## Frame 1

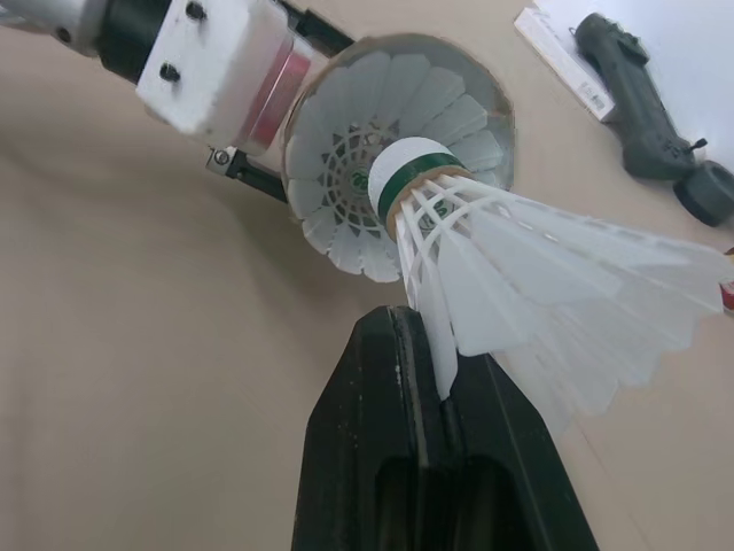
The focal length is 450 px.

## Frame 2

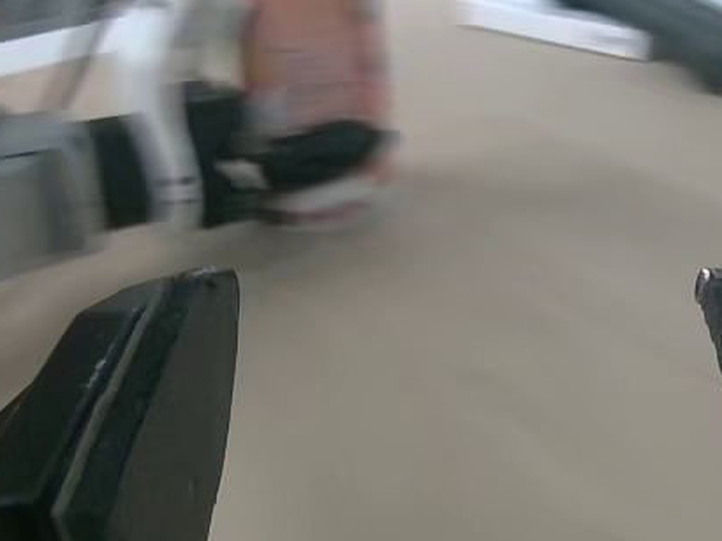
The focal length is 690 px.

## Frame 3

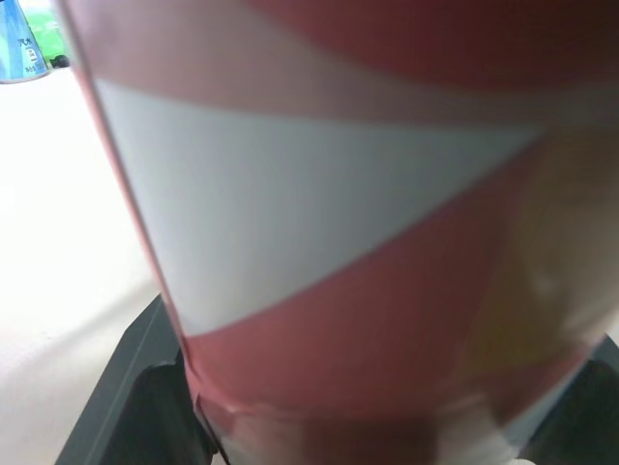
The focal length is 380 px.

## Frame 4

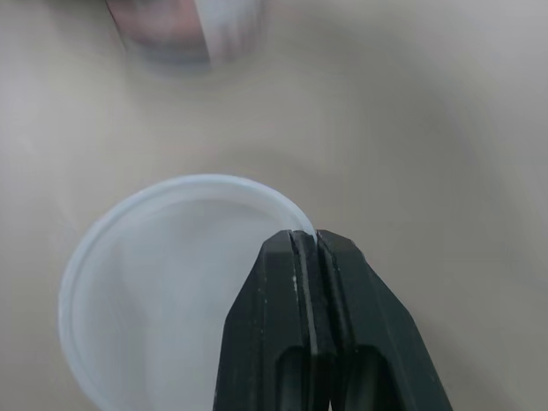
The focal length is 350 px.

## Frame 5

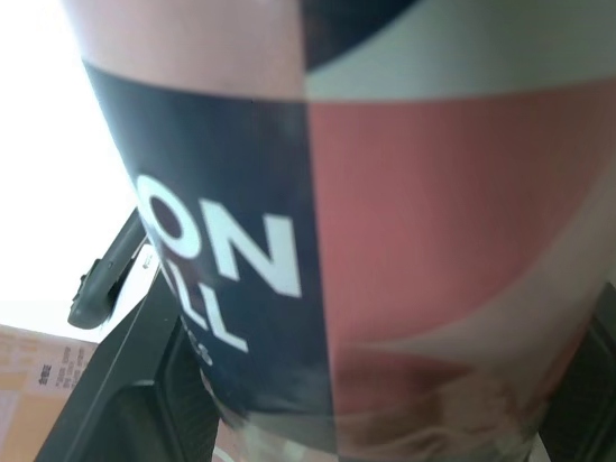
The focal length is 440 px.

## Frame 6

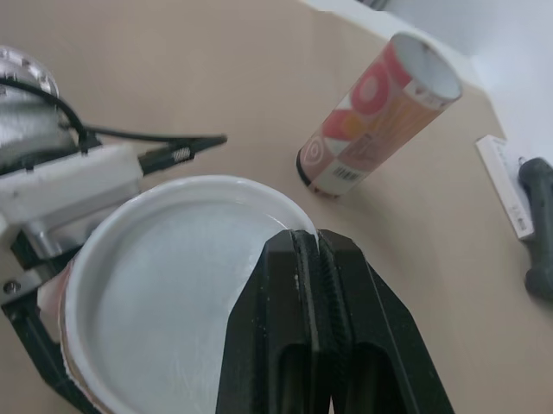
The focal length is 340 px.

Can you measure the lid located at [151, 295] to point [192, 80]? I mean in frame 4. roughly 4.0 inches
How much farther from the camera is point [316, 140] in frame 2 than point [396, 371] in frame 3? 10.1 inches
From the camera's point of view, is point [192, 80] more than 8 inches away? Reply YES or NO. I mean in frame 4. NO
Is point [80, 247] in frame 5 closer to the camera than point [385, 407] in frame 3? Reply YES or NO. NO
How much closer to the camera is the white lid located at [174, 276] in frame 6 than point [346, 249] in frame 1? 2.3 inches
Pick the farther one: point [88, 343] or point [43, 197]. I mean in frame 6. point [43, 197]
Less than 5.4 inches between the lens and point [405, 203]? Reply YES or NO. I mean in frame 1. YES
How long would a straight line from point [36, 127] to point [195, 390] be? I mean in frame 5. roughly 21.7 inches
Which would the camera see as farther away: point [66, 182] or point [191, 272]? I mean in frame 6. point [66, 182]
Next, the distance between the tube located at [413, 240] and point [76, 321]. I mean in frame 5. roughly 21.4 inches
